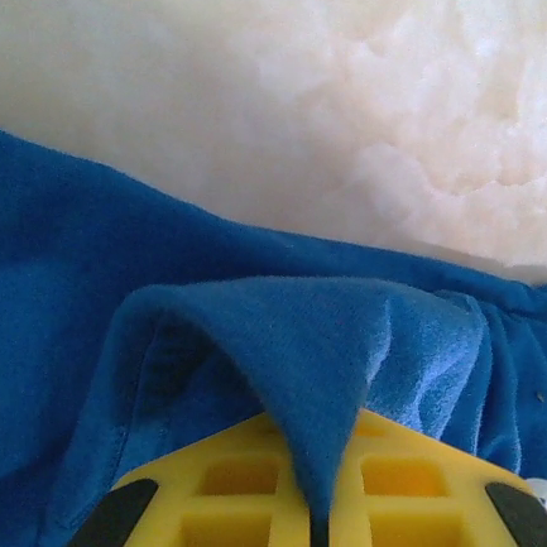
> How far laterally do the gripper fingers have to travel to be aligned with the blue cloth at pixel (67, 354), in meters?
Estimate: 0.060 meters to the left.
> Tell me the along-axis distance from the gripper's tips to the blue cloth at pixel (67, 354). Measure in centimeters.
That'd be 2.4 centimeters.
